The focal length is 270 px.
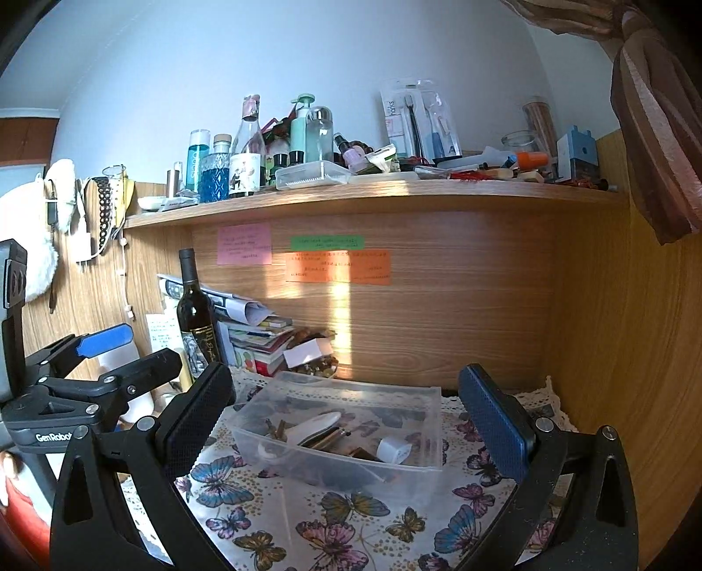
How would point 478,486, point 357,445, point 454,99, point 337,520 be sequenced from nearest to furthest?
point 337,520
point 478,486
point 357,445
point 454,99

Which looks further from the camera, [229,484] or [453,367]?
[453,367]

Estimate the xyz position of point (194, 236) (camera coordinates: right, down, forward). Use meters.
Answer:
(-0.362, -0.132, 0.570)

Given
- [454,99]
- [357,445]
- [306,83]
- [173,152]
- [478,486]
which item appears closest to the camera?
[478,486]

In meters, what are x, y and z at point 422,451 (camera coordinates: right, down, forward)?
(0.108, 0.222, 0.318)

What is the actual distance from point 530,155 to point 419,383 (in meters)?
0.43

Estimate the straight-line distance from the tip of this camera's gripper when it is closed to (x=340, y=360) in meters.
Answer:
0.42

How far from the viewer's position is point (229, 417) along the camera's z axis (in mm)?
387

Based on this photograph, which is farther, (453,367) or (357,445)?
(453,367)

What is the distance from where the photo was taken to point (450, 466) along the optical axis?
280mm

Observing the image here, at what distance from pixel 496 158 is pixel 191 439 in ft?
1.07

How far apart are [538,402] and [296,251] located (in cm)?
52.4

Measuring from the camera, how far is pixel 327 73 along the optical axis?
17.05 inches

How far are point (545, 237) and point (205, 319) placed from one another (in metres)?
0.59

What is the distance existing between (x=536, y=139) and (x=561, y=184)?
0.14 m

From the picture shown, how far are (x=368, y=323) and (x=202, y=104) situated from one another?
0.69m

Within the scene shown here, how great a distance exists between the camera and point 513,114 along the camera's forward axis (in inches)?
13.98

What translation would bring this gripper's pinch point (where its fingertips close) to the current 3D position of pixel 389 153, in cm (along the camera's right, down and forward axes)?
(3.9, -16.1, 9.1)

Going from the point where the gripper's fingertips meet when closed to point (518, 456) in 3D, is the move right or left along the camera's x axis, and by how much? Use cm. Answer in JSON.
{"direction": "right", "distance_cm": 4.8}

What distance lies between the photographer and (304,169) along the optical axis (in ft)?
0.79

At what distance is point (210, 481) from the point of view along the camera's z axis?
0.25 metres

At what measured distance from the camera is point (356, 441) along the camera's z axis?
35.0 centimetres

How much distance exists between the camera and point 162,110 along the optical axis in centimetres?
55.5

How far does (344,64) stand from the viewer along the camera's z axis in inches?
16.50

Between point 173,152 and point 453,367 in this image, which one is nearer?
point 453,367

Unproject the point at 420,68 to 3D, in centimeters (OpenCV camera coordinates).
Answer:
(14.9, -43.8, 38.3)

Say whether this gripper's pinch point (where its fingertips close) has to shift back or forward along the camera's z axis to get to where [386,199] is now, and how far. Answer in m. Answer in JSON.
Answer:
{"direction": "forward", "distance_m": 0.142}
